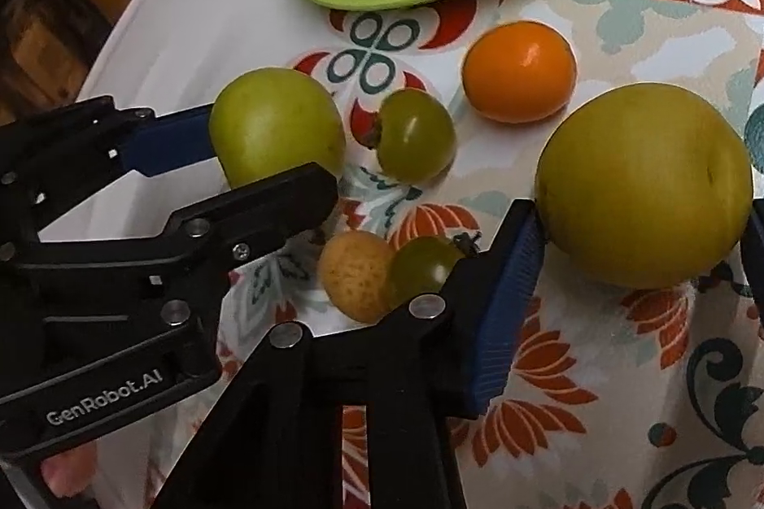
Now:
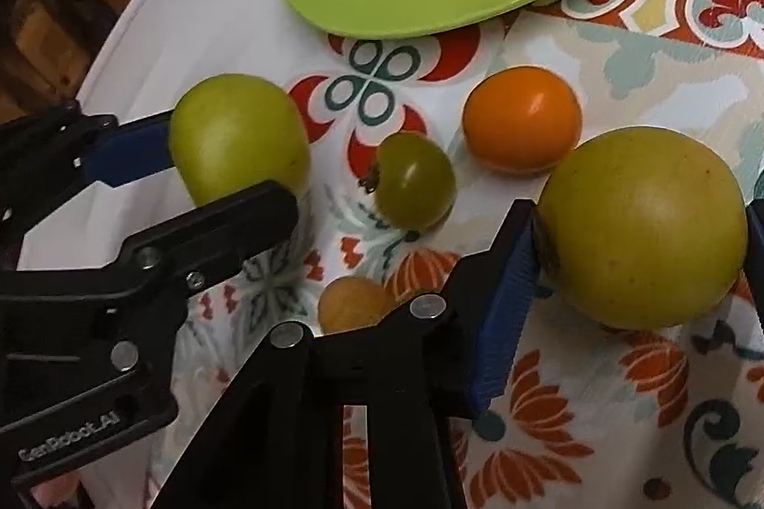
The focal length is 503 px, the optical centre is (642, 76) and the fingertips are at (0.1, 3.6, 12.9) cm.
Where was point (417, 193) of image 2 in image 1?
[418, 146]
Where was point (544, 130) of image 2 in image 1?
[540, 80]
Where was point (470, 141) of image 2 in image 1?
[469, 97]
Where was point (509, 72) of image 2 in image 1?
[504, 28]
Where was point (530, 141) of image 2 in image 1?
[526, 92]
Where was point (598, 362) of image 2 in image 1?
[599, 303]
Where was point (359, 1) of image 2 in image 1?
out of view
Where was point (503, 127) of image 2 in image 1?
[500, 81]
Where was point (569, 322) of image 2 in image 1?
[569, 270]
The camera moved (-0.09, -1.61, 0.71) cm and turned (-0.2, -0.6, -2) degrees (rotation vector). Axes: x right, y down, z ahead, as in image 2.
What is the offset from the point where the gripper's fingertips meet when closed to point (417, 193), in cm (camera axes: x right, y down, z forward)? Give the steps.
In image 1: (418, 146)
Lens distortion: too large to triangulate
Estimated depth ≈ 12.9 cm
Right of the camera ≈ -6.3 cm
Down from the camera ≈ 3.3 cm
From the fingertips = (right, down, depth) − fingertips = (-6.3, 3.3, 12.9) − (0.1, 3.6, 12.9) = (-6.4, -0.3, 0.0) cm
Between the fingers? no
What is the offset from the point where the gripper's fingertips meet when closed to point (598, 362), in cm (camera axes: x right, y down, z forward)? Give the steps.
In image 1: (599, 303)
Lens distortion: too large to triangulate
Estimated depth ≈ 12.0 cm
Right of the camera ≈ -1.2 cm
Down from the camera ≈ 7.7 cm
From the fingertips = (right, down, depth) − fingertips = (-1.2, 7.7, 12.0) − (0.1, 3.6, 12.9) = (-1.3, 4.1, -0.9) cm
Between the fingers? no
